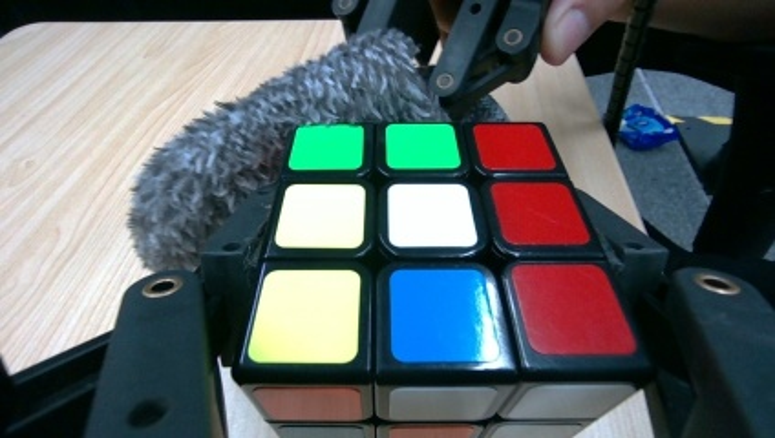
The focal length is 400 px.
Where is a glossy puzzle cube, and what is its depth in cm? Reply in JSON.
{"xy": [430, 247], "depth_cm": 6.8}
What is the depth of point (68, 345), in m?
0.20
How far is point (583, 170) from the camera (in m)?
0.26
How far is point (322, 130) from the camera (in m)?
0.09
